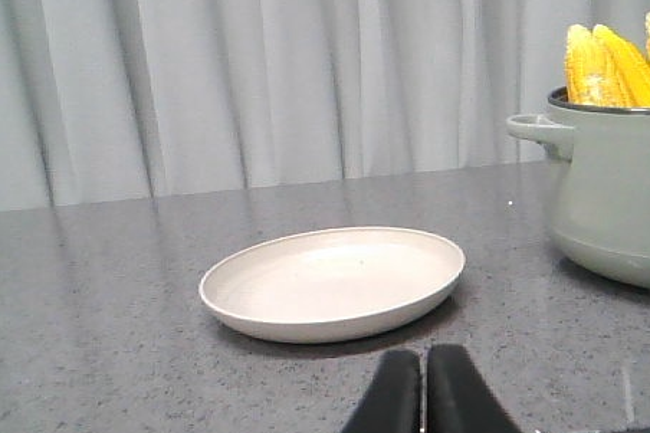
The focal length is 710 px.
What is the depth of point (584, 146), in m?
0.501
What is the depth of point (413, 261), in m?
0.585
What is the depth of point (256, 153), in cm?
94.9
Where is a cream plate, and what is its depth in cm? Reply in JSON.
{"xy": [332, 279], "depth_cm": 57.0}
